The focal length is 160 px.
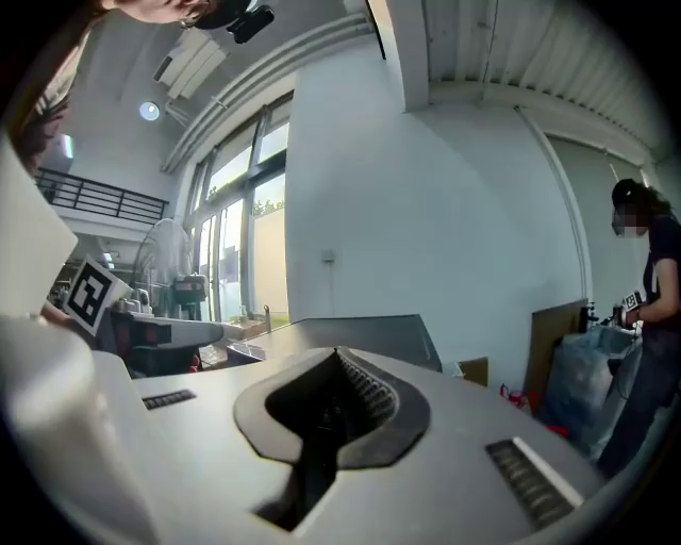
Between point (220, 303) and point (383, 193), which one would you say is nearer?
point (383, 193)

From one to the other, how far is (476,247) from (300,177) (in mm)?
1473

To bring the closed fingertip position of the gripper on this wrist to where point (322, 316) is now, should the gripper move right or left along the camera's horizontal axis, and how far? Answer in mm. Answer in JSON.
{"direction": "left", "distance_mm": 123}

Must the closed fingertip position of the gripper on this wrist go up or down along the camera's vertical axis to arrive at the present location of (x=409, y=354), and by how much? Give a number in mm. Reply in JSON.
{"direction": "down", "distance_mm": 134}

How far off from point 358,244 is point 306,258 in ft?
1.352

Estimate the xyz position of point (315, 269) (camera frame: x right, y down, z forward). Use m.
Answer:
(-0.189, -0.011, 1.196)

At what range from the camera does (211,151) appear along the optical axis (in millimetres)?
2861

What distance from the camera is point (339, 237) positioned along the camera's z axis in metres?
1.140

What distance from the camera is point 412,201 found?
3.194ft

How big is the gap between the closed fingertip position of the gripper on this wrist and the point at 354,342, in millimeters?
381

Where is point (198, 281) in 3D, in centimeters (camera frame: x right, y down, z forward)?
(-82.1, 5.9, 75.0)

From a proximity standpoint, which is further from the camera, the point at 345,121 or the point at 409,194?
the point at 345,121

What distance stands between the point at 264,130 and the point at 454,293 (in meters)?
3.600

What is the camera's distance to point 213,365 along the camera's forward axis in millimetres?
936

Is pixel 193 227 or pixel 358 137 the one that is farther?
pixel 193 227

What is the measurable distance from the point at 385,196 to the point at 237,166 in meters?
2.828

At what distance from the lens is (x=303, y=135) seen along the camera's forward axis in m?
1.342

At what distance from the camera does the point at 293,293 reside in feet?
4.120

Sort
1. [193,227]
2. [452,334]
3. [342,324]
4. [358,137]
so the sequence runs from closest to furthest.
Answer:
[342,324]
[452,334]
[358,137]
[193,227]

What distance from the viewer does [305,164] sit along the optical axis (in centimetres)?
129.6

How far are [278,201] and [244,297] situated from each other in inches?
51.30

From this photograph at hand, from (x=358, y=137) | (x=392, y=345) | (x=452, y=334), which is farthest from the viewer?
(x=358, y=137)

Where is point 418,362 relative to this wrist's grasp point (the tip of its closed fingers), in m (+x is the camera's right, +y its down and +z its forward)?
(0.165, 0.131, 0.174)

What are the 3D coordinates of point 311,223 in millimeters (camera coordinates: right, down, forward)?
(-233, -384, 1233)

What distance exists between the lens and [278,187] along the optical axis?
1883 mm

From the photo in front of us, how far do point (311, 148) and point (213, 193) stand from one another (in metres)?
2.326

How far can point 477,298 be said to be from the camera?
2.652 ft
